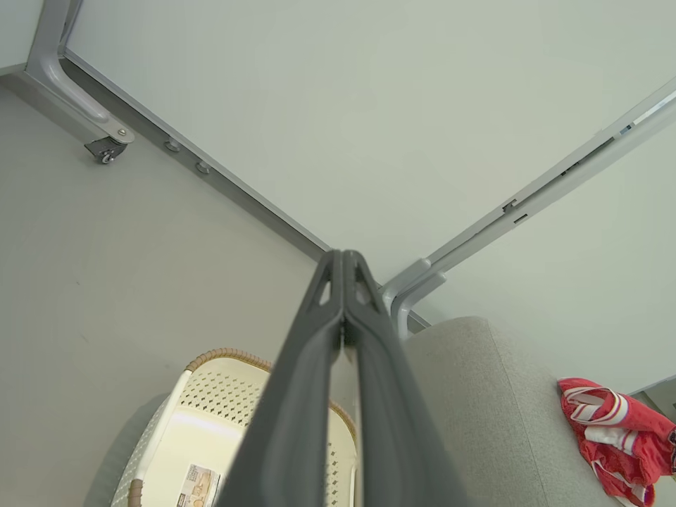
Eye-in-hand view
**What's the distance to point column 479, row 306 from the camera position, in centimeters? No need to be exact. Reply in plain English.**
Point column 479, row 306 appears at a camera distance of 103 cm.

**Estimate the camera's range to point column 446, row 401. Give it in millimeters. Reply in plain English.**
The z-distance from the camera to point column 446, row 401 is 618 mm.

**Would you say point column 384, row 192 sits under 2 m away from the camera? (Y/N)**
Y

